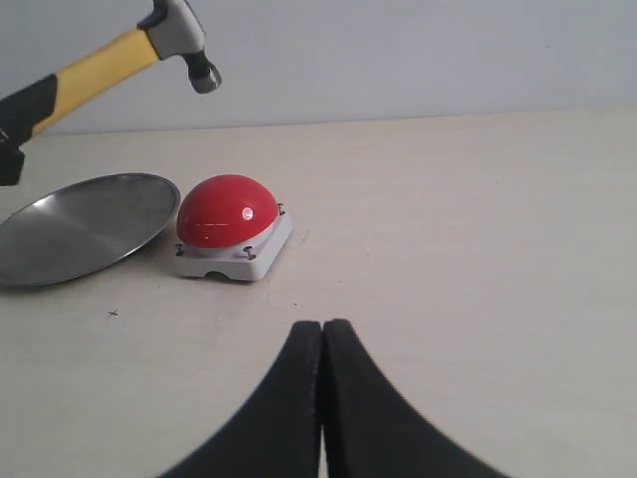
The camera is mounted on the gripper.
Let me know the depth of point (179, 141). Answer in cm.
About 73.6 centimetres
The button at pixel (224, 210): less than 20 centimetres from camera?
No
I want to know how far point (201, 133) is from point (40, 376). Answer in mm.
About 459 millimetres
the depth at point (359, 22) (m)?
About 0.628 metres
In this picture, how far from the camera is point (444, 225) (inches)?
About 18.0 inches
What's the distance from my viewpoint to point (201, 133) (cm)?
About 75.4 centimetres
